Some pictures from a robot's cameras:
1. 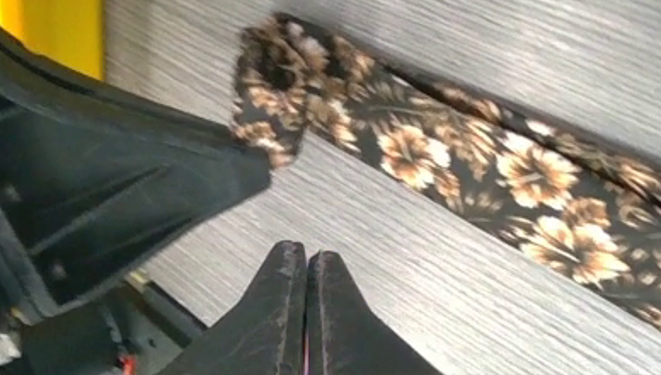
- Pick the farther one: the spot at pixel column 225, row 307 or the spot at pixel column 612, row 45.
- The spot at pixel column 225, row 307
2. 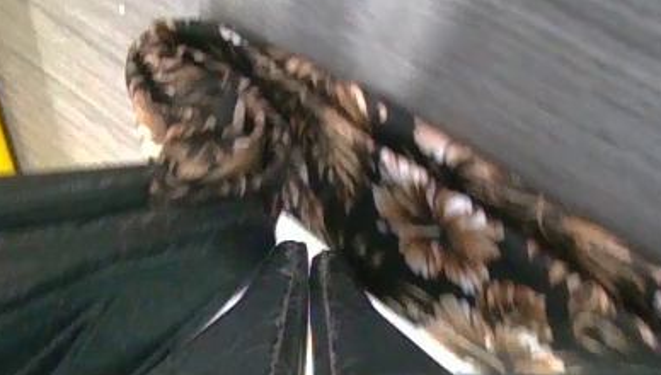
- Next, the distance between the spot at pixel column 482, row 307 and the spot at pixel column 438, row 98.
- 1.4 inches
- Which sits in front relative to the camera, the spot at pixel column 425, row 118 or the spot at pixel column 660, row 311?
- The spot at pixel column 660, row 311
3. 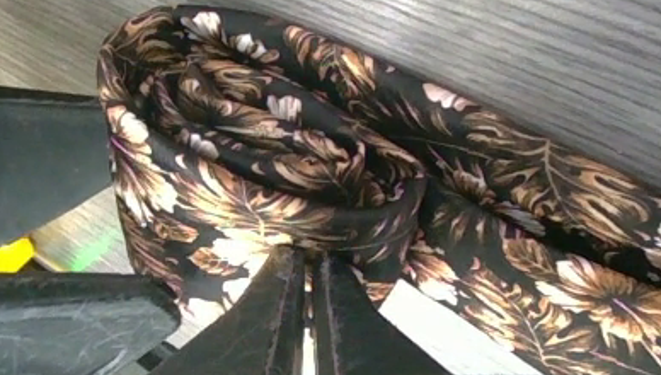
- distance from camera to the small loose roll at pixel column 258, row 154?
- 5.1 inches
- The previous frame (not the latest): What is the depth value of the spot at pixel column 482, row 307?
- 4.8 inches
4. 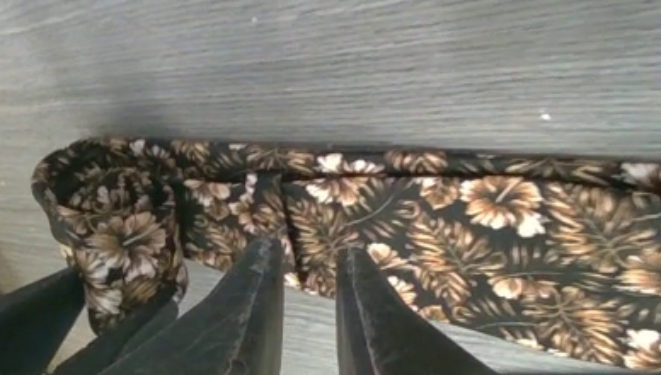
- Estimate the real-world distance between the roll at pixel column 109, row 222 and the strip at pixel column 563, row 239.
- 6.6 inches
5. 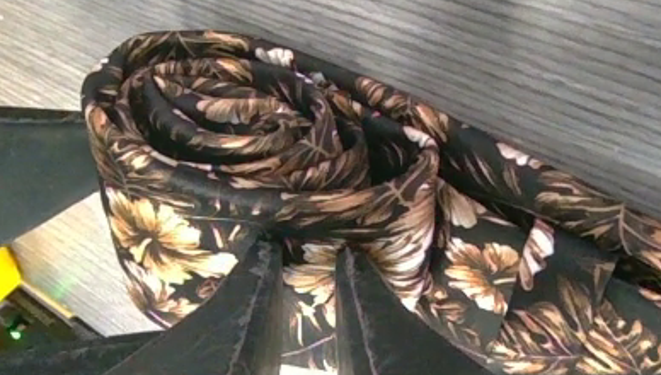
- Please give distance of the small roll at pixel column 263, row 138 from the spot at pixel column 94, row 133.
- 1.4 inches
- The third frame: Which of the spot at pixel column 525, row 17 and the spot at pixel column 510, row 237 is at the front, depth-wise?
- The spot at pixel column 525, row 17
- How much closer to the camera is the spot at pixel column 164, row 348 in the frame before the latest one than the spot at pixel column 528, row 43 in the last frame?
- 1.1 inches
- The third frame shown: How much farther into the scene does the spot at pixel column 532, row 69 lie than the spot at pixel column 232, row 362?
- 1.1 inches
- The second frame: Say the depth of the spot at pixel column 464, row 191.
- 4.7 inches
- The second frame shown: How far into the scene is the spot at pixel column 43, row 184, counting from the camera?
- 4.7 inches
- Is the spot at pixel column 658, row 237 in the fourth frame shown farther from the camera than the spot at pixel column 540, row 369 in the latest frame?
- Yes
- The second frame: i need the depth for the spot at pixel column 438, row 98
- 4.7 inches
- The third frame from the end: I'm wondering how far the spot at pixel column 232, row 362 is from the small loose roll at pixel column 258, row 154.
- 2.0 inches
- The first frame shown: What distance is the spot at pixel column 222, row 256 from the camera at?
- 14.3 inches
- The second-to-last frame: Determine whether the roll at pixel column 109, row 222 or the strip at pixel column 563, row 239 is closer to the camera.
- The strip
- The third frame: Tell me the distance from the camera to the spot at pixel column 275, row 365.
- 3.5 inches
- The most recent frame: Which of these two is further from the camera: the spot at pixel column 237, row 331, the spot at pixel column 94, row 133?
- The spot at pixel column 94, row 133
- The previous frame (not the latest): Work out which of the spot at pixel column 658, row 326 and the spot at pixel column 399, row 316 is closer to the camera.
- The spot at pixel column 399, row 316
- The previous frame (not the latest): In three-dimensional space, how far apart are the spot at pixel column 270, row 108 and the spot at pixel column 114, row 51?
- 2.9 inches
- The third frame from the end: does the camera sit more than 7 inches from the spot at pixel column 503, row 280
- No
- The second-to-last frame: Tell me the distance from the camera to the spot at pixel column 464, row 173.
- 8.8 inches
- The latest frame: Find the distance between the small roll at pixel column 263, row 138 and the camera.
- 5.4 inches
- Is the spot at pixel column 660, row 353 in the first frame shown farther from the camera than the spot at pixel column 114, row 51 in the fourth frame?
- No
